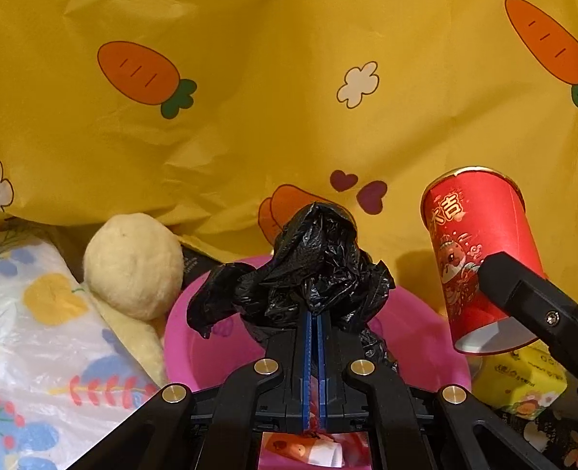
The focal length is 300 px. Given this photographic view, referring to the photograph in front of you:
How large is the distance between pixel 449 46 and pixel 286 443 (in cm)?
46.9

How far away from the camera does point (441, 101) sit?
29.2cm

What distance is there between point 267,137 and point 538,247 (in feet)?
1.360

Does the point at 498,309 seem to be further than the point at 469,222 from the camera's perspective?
No

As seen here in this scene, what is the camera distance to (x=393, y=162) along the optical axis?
0.351 meters

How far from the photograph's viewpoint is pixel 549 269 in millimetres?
266

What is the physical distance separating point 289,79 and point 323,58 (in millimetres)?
61

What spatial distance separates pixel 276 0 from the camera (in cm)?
35.6

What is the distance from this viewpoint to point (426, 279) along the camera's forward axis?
1.246 feet

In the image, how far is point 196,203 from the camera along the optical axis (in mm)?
509

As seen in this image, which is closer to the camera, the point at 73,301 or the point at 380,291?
the point at 380,291

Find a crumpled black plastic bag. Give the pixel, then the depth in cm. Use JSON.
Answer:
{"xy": [297, 273], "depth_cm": 11.6}

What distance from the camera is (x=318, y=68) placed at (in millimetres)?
364

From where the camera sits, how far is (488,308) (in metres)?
0.098

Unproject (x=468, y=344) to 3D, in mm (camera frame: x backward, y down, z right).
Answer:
(-118, 54, 87)

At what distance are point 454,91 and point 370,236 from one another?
0.232m

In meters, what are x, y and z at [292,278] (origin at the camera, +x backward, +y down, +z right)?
(-0.117, 0.018, 0.001)

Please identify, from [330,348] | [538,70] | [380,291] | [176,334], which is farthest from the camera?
[538,70]
